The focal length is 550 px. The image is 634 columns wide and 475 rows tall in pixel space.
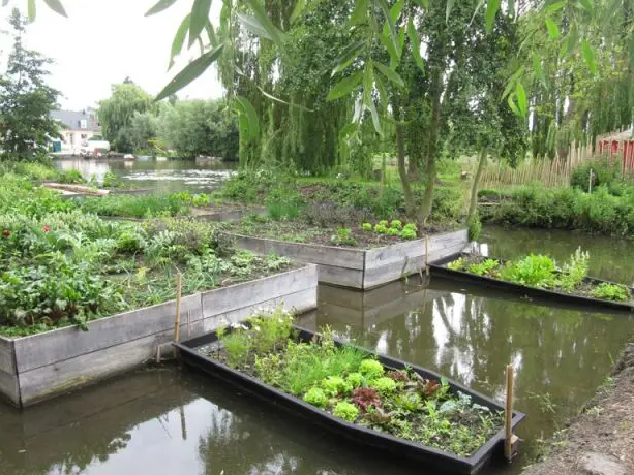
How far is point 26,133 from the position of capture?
22.0 metres

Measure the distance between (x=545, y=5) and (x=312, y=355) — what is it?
3.73 meters

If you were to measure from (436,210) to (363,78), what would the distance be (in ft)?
36.8

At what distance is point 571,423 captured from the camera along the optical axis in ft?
14.1

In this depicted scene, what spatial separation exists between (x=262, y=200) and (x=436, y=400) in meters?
10.0

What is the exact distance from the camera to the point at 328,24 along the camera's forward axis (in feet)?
31.4

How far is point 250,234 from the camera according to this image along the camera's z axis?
9440 mm

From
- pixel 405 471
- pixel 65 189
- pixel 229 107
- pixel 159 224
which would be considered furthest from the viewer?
pixel 65 189

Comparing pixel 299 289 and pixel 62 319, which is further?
pixel 299 289

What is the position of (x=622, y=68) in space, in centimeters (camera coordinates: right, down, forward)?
(932, -517, 1672)

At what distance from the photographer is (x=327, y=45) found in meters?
9.51

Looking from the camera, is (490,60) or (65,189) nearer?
(490,60)

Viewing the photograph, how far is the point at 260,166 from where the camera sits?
1534 centimetres

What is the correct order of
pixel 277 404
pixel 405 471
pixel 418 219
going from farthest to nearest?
pixel 418 219, pixel 277 404, pixel 405 471

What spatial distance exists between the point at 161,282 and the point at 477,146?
228 inches

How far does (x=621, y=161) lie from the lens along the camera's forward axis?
54.2 ft

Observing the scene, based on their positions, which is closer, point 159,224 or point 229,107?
point 229,107

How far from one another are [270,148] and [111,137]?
51596 millimetres

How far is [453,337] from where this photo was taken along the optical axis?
6.63m

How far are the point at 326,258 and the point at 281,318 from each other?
3.16m

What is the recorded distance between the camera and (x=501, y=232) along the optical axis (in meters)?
14.4

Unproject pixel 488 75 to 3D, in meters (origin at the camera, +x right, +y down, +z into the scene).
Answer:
(2.89, -2.73, 9.24)

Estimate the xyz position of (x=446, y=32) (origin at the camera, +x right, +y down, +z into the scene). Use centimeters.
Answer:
(212, -336, 900)
